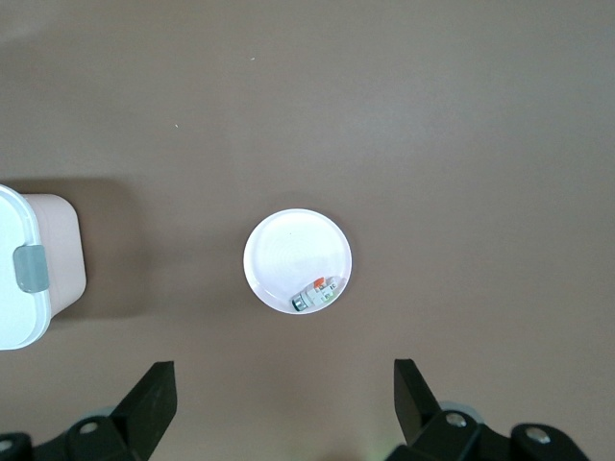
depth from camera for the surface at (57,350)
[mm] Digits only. 692
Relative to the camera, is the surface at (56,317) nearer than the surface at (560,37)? Nope
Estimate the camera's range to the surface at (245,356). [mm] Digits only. 684
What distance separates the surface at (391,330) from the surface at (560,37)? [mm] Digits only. 552
